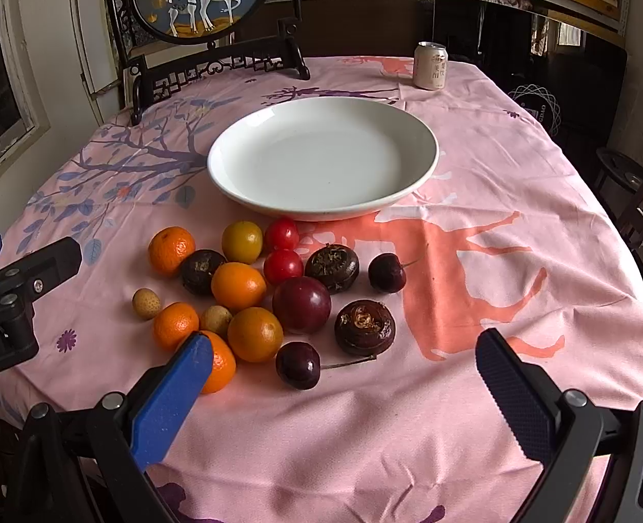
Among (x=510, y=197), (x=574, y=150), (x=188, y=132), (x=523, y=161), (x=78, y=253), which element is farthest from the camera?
(x=574, y=150)

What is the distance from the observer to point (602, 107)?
0.88 meters

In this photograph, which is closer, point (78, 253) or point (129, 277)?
point (78, 253)

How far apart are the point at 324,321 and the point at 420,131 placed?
0.26 metres

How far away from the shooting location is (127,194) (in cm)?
34.9

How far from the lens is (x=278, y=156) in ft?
1.17

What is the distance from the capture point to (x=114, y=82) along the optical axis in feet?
3.85

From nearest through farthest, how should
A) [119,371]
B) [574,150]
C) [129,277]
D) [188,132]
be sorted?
[119,371]
[129,277]
[188,132]
[574,150]

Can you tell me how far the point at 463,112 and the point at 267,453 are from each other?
0.51 meters

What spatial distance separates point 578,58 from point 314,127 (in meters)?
2.00

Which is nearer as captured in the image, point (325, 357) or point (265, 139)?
point (325, 357)

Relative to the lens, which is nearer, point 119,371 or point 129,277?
point 119,371

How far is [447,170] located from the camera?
32.4cm

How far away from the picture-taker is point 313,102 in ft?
1.33

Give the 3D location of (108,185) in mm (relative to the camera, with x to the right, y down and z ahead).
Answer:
(-313, -104, 375)

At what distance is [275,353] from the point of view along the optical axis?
0.20 m

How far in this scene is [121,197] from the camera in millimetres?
348

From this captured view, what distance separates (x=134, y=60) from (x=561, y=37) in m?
2.90

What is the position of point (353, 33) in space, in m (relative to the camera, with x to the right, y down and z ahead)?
(0.109, -0.912, 1.024)

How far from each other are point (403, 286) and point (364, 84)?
0.47m

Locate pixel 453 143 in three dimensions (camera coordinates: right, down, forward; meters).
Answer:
(0.171, -0.154, 0.366)

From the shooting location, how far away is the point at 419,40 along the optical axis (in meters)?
0.98

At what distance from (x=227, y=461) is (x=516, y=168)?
408 mm
